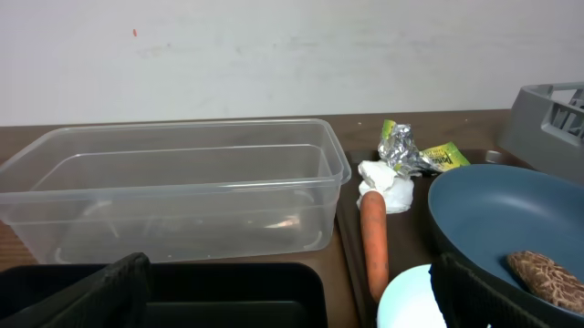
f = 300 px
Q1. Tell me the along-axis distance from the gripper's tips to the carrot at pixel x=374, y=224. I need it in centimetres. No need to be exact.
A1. Around 18 centimetres forward.

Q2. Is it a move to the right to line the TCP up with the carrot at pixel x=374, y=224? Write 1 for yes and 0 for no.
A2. 1

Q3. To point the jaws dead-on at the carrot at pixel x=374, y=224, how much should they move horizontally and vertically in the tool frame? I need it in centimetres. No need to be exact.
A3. Shift 8 centimetres right and 12 centimetres down.

